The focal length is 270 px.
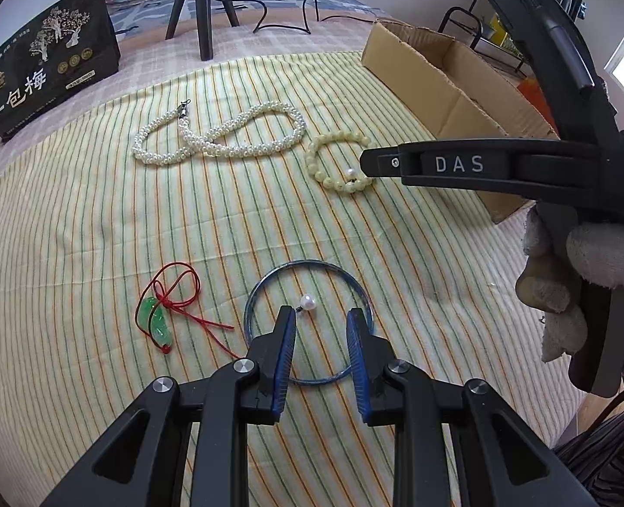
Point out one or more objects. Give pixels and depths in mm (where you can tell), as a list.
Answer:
- small pearl earring (308, 301): 142 mm
- white pearl necklace (217, 133)
- open cardboard box (440, 77): 175 mm
- pale yellow bead bracelet (340, 161)
- black snack bag (44, 64)

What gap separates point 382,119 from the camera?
220mm

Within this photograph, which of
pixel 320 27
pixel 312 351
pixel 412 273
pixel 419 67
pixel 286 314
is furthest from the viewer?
pixel 320 27

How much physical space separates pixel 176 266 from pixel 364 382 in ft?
0.387

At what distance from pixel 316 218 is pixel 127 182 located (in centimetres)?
14.1

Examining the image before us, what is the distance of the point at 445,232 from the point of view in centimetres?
17.8

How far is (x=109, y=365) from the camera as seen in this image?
11.0 cm

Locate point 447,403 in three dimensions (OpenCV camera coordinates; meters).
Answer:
(0.038, 0.043, 0.060)

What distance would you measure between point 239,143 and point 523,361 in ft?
0.907

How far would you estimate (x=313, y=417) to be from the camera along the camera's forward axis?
0.120 meters

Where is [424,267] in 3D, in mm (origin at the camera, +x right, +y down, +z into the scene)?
(73, 10, 164)

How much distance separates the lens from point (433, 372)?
0.137m

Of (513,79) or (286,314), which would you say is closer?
(286,314)

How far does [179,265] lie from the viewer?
0.460 feet

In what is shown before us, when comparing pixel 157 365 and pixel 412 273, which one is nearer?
pixel 157 365

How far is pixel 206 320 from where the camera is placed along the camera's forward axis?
13.1 centimetres

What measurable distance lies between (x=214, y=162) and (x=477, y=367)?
0.228 metres

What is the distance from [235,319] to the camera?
134 millimetres
